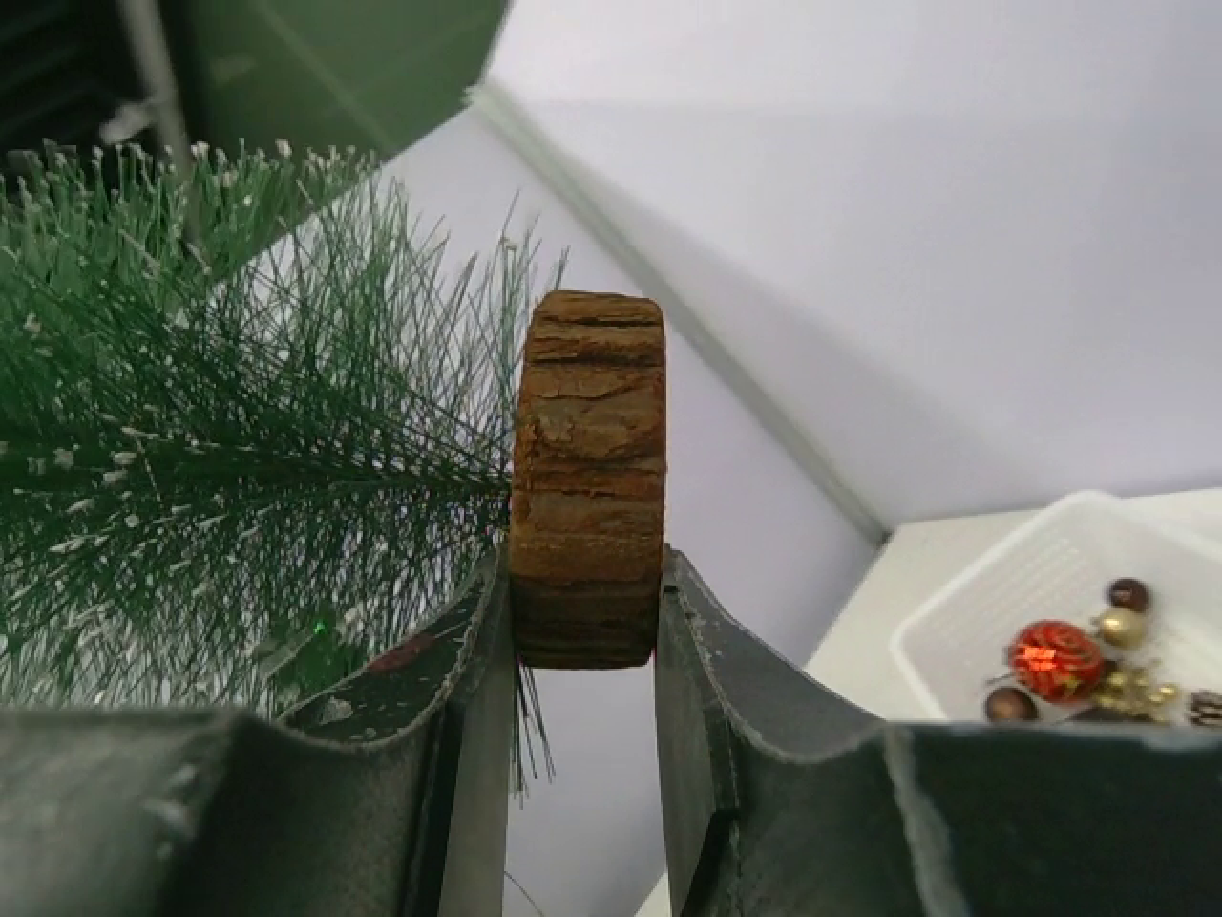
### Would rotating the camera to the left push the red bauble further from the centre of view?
Yes.

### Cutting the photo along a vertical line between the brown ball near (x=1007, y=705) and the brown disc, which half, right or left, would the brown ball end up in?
Right.

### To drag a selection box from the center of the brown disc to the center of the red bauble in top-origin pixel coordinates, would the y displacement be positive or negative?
Positive.

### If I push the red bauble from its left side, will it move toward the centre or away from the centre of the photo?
Away from the centre.

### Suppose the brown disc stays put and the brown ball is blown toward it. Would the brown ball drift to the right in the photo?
No.

